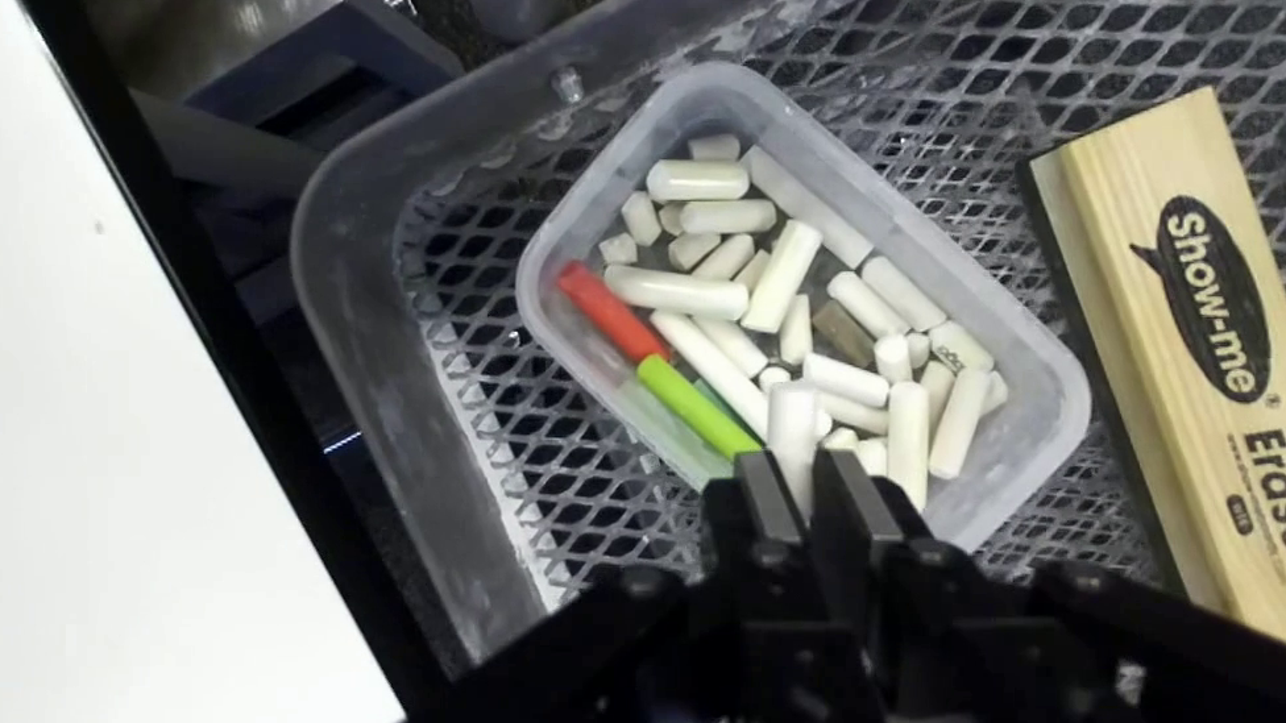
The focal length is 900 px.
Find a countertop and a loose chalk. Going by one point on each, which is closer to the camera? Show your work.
Countertop: at (16, 457), depth ≈ 22.6 cm
Loose chalk: at (698, 181), depth ≈ 25.9 cm
Comparison: 22.6 < 25.9
Closer: countertop
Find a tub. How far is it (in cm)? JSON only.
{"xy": [1038, 391], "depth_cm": 24.6}
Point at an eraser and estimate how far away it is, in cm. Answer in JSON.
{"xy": [1230, 391], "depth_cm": 23.3}
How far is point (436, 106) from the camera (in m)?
0.224
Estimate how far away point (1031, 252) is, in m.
0.272
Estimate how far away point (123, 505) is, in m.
0.223
